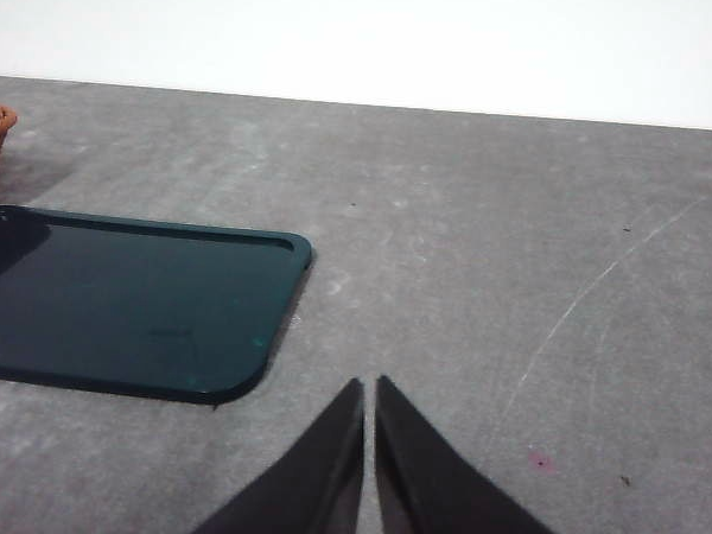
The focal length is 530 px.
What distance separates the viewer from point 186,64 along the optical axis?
2.346ft

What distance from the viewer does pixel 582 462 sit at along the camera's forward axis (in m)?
0.246

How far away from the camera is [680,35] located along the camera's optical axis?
599 millimetres

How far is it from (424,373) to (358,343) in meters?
0.043

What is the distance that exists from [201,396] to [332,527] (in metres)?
0.208

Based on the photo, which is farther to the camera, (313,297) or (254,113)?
(254,113)

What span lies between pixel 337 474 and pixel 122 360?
24.3 cm

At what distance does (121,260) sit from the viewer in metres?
0.376

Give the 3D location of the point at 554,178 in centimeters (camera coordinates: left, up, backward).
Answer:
(-19.3, 8.6, -51.7)

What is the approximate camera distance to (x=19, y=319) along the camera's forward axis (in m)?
0.320

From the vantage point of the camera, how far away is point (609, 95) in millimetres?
645

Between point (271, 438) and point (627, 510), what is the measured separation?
6.28 inches

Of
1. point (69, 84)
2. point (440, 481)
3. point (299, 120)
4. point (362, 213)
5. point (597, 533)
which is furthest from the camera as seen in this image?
point (69, 84)

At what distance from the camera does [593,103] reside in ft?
2.140

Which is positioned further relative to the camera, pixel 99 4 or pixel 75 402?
pixel 99 4

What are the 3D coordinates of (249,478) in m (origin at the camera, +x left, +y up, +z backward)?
(0.047, -0.093, -0.237)

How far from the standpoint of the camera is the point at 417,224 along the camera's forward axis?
43.5 centimetres

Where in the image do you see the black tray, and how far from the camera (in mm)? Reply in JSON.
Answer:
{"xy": [133, 302], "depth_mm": 336}
